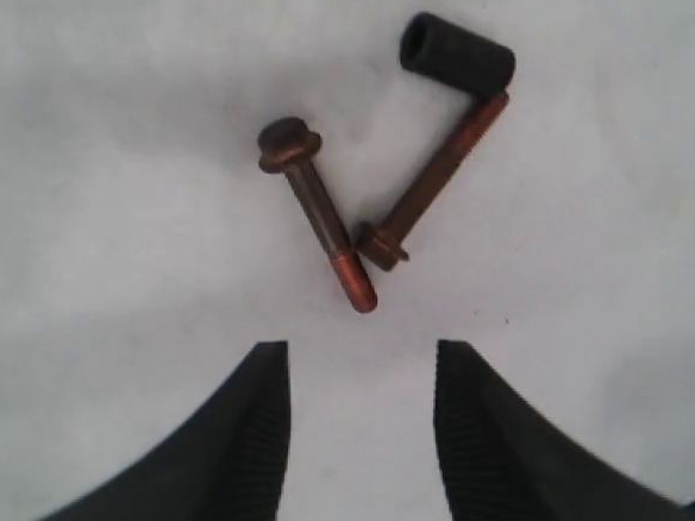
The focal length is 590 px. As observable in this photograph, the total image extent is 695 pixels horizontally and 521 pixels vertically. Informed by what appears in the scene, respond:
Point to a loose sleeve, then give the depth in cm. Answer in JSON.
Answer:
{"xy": [456, 56], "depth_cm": 17.1}

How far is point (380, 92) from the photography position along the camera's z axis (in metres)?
0.18

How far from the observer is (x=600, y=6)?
0.20 metres

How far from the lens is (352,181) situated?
19.1 centimetres

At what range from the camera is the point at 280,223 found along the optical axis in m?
0.19

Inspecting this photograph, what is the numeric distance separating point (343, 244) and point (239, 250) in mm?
33

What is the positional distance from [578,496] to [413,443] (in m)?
0.18

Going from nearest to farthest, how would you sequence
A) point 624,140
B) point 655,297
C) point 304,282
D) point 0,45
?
point 0,45 → point 304,282 → point 624,140 → point 655,297

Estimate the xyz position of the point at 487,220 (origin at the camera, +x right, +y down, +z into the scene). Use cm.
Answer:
(5.2, -1.5, 21.7)

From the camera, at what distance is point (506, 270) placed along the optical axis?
0.751 ft

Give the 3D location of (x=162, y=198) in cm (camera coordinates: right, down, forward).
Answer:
(-5.4, -1.8, 17.2)

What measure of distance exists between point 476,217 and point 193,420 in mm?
150

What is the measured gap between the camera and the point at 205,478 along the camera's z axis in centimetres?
7.2

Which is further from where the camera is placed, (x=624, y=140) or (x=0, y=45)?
(x=624, y=140)

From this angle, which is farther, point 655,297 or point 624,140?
point 655,297

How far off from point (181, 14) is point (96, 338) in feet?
0.32

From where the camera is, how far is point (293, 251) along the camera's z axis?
0.635ft

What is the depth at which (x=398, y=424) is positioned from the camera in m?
0.24
